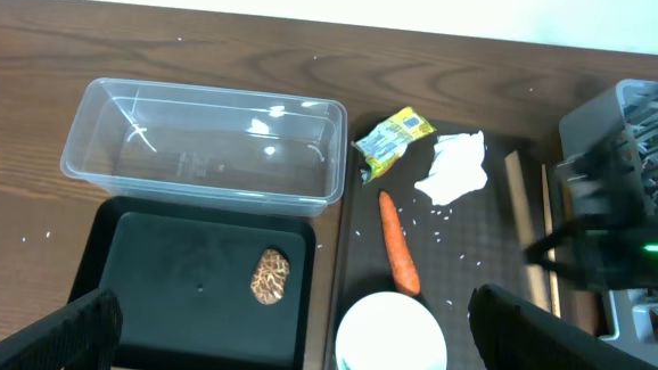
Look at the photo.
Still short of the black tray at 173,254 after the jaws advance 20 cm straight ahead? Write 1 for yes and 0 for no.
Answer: 1
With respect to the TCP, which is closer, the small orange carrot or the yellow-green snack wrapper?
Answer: The small orange carrot
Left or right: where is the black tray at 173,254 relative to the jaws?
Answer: Left
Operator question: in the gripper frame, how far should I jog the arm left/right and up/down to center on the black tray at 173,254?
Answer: Left 15.6 cm, down 22.5 cm
